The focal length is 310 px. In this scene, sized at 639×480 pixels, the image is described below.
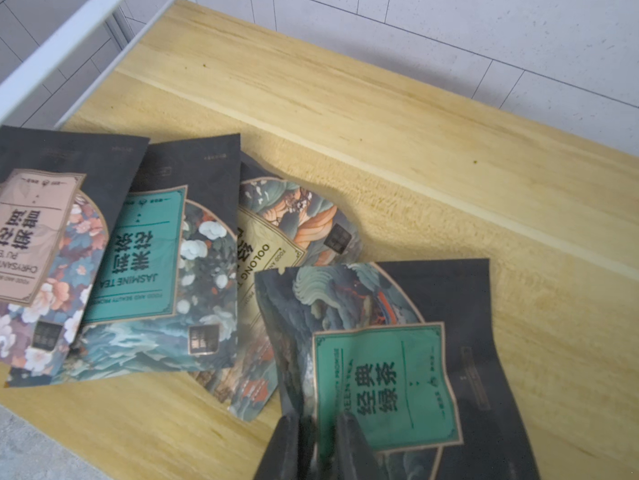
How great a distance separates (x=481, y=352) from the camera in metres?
0.105

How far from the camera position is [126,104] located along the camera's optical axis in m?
0.152

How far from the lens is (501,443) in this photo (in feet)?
0.308

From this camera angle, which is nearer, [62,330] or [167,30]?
[62,330]

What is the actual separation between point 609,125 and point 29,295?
52.9 cm

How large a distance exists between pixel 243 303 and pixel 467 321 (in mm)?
80

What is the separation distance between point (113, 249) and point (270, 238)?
0.194 ft

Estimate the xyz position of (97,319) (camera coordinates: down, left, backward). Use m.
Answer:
(0.026, 0.078, -0.105)

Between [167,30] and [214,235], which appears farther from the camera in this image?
[167,30]

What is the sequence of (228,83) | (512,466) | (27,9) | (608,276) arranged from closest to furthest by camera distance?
1. (512,466)
2. (608,276)
3. (228,83)
4. (27,9)

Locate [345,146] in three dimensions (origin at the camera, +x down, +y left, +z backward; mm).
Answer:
(-40, -12, -143)

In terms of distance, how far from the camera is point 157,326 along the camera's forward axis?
103mm

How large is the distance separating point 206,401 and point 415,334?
7.5cm

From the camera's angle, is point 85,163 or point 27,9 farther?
point 27,9

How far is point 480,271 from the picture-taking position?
11.6 centimetres

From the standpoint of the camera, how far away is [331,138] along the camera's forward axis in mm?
145

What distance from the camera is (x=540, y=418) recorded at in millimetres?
101

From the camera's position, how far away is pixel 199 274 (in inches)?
4.31

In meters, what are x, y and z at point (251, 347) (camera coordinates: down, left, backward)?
(0.035, 0.023, -0.103)

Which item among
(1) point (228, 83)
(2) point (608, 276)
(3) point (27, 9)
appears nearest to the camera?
(2) point (608, 276)

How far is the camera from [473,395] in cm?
9.9

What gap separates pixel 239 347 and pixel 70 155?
0.106 metres

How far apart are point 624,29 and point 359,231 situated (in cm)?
36.5
